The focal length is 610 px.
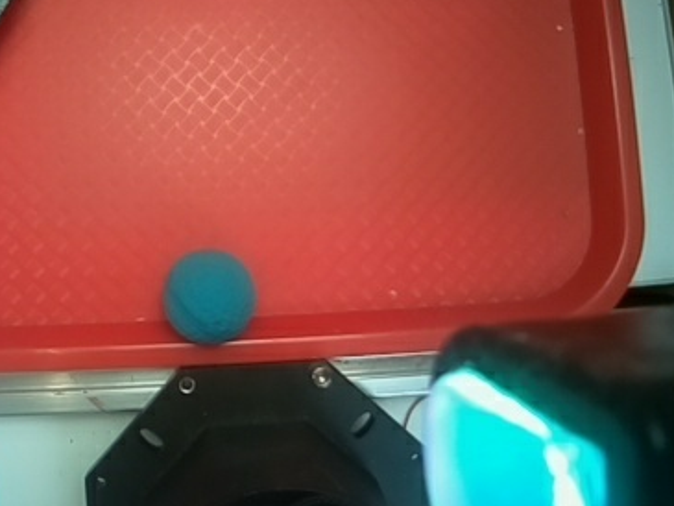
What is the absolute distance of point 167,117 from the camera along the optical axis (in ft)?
0.886

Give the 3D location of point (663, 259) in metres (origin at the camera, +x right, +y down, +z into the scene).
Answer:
(0.163, 0.003, 0.332)

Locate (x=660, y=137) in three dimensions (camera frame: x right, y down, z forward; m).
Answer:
(0.164, -0.058, 0.331)

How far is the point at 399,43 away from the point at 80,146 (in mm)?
158

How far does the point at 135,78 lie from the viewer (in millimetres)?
267

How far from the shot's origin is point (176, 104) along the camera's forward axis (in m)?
0.271

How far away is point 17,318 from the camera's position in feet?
0.847

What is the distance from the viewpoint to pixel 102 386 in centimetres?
26.8

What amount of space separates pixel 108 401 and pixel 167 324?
4.5 centimetres

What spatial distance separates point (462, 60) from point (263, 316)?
0.506 ft

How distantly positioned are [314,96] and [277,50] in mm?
28

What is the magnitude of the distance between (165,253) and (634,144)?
0.732ft

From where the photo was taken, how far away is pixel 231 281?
257 millimetres

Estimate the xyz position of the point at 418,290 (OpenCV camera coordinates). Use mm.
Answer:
(37, 17, 295)

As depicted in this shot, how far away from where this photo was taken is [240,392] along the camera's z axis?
10.20 inches

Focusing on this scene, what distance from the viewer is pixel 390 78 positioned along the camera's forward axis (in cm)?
29.2

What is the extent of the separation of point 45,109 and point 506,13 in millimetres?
226

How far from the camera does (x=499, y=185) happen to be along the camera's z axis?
11.92 inches
